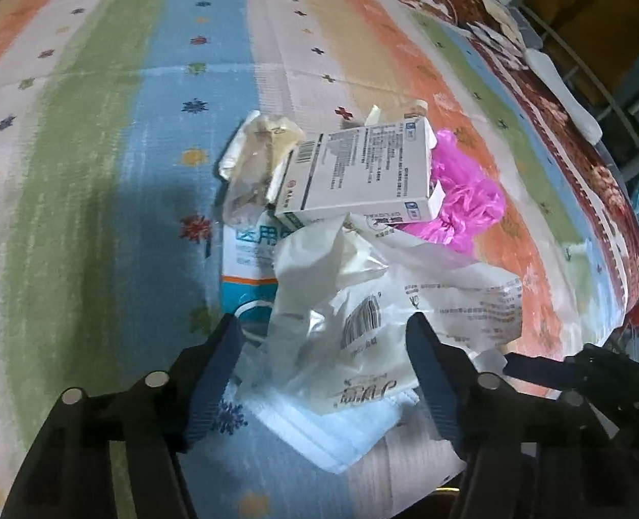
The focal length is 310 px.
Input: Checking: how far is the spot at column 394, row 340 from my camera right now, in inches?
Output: 5.3
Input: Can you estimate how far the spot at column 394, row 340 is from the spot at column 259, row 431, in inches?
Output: 3.8
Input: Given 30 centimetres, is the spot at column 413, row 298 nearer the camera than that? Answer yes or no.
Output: yes
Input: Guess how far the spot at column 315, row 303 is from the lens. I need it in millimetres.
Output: 137
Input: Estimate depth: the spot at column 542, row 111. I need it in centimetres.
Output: 61.7
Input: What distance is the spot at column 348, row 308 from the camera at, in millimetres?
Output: 135
